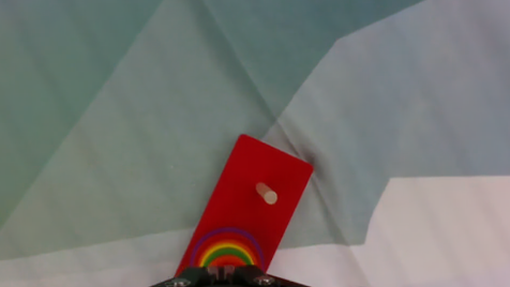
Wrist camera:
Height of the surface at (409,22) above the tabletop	0.00 m.
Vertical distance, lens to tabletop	0.36 m.
